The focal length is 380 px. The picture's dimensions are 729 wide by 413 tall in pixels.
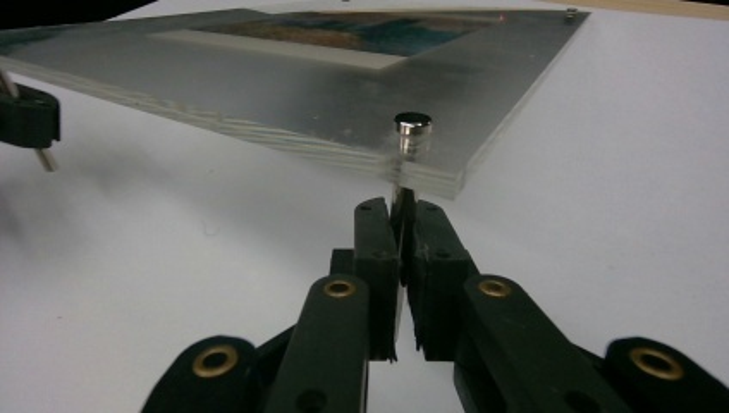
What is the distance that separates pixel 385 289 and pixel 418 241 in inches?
0.54

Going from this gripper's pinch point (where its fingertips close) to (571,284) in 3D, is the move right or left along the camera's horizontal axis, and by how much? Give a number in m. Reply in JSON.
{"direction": "right", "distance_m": 0.079}

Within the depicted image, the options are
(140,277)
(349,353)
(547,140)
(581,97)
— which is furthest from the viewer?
(581,97)

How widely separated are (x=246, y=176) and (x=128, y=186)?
0.08m

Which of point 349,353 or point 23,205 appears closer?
point 349,353

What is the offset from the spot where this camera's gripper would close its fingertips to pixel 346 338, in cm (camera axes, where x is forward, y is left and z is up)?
(-5.5, 1.2, -1.4)

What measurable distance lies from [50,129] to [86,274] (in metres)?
0.08

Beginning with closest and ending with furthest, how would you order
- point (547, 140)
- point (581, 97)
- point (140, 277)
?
1. point (140, 277)
2. point (547, 140)
3. point (581, 97)

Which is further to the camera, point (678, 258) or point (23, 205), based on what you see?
point (23, 205)

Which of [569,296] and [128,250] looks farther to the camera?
[128,250]

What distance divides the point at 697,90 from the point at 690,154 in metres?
0.06

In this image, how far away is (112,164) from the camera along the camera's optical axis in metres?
0.27

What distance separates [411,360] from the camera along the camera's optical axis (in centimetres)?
14.5

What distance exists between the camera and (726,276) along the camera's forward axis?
15.0 cm

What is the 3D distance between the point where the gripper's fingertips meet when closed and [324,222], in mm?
92

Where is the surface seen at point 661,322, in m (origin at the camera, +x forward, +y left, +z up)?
(0.141, -0.113, -0.044)

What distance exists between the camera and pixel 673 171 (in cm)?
18.9

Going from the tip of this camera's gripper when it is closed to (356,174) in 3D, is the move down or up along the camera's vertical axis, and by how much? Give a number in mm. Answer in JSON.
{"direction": "up", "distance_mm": 25}

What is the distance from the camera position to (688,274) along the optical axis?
0.15m

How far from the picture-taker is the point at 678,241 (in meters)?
0.16

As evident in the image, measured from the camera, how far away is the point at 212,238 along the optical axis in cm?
20.2

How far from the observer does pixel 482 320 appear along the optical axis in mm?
61

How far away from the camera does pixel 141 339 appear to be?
166mm

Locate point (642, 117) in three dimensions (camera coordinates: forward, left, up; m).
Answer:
(0.219, -0.165, 0.052)

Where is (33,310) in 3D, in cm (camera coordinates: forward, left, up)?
(18.5, 16.5, -5.2)

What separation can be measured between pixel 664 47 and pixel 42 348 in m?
0.41
